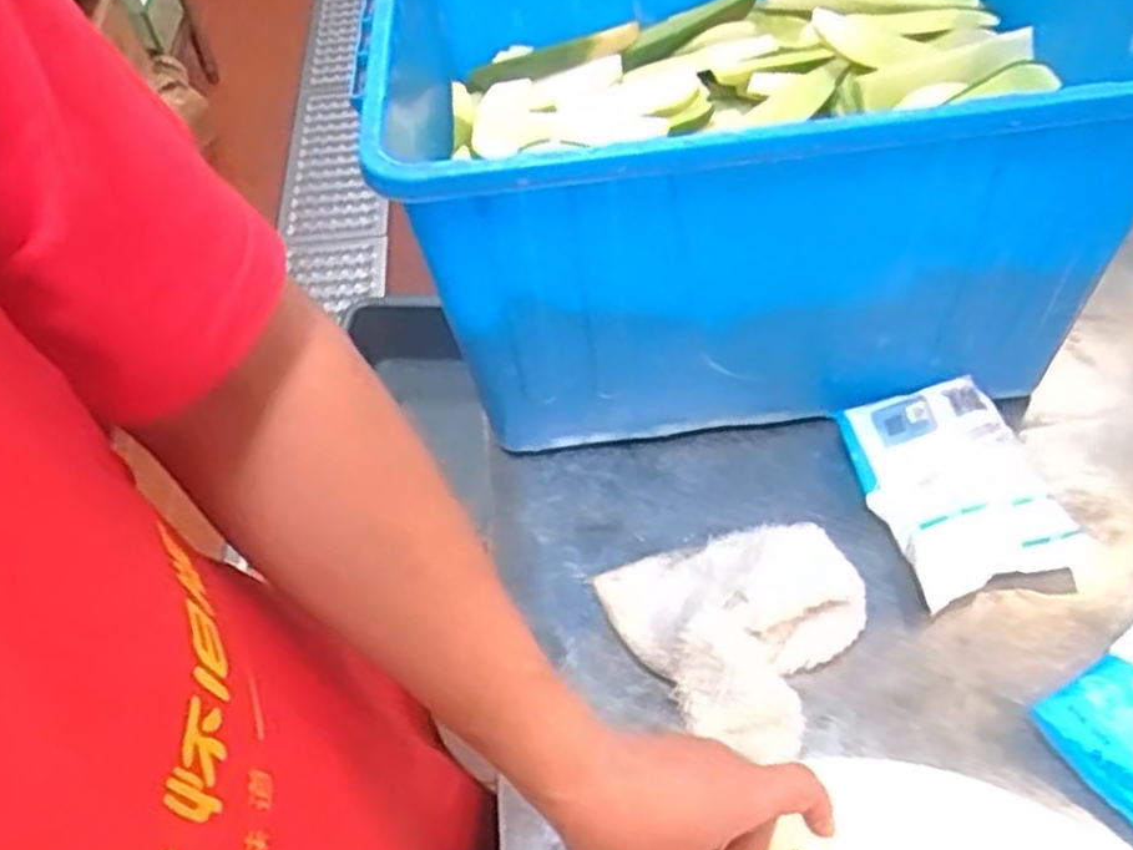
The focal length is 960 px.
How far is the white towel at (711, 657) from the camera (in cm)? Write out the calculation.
Endpoints: (596, 598), (867, 598)
Physical size ≈ 17.0 cm
Size in pixels = 867 - 596 = 271 px
Depth = focal length · physical size / size in pixels = 960 · 17.0 / 271 = 60.2 cm
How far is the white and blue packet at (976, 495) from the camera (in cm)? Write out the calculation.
Endpoints: (838, 416), (1077, 564)
Physical size ≈ 19.7 cm
Size in pixels = √((1077 - 838)² + (564 - 416)²) = 281 px
Depth = focal length · physical size / size in pixels = 960 · 19.7 / 281 = 67.3 cm
